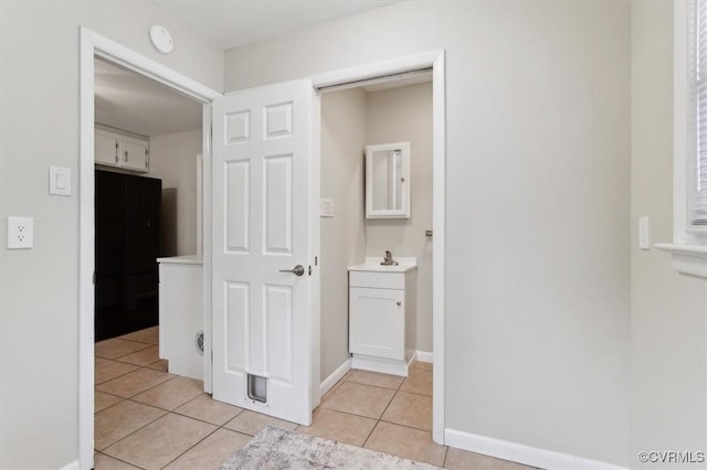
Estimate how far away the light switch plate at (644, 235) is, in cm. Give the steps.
Edges: (643, 216), (644, 250)
True size ≈ 13.9 cm
Apparent size = sqrt((644 - 643)^2 + (250 - 216)^2) = 34 px
Focal length ≈ 340 px
Distance = focal length * true size / apparent size = 340 * 13.9 / 34 = 139.0 cm
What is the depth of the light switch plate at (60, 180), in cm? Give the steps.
Edges: (59, 166), (59, 195)
True size ≈ 13.0 cm
Apparent size = 195 - 166 = 29 px
Distance = focal length * true size / apparent size = 340 * 13.0 / 29 = 152.4 cm
